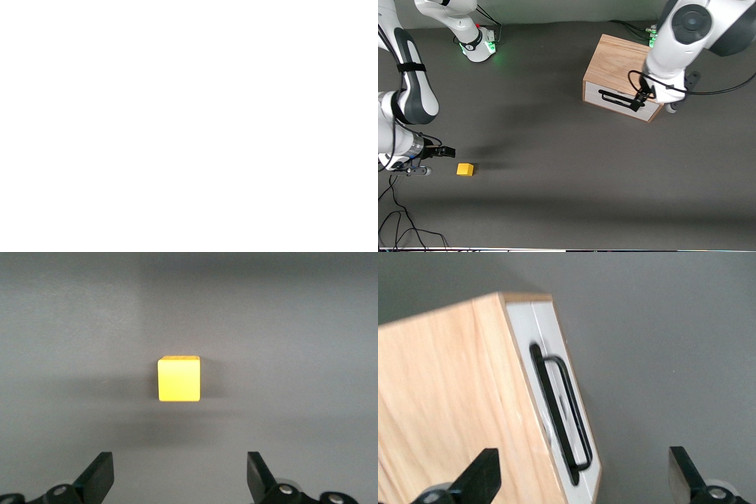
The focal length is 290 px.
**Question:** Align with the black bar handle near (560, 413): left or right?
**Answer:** Left.

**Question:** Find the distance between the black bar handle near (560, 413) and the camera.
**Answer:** 39.4 centimeters.

